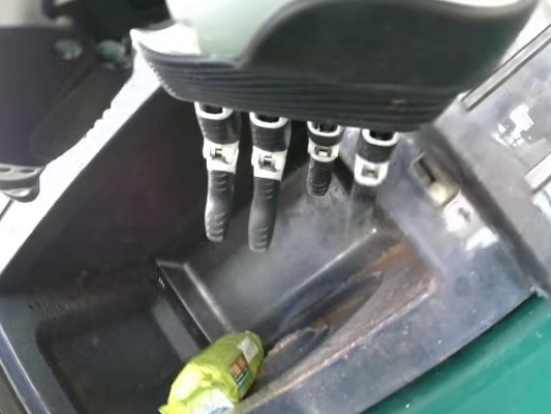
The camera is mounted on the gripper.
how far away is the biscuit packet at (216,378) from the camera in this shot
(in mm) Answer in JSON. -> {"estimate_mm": 271}
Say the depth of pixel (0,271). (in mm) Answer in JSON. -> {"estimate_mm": 249}
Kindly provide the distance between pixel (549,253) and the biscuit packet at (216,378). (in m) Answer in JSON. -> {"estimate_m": 0.239}
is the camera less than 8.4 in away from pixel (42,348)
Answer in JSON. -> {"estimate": false}
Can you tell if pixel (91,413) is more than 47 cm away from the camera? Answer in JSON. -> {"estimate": false}
